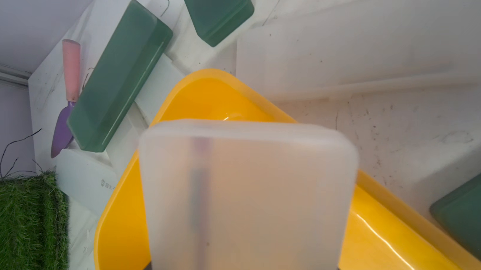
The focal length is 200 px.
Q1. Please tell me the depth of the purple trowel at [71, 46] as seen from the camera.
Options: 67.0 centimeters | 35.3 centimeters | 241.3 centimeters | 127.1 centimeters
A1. 35.3 centimeters

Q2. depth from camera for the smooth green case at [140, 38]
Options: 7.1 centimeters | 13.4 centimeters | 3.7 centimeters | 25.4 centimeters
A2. 25.4 centimeters

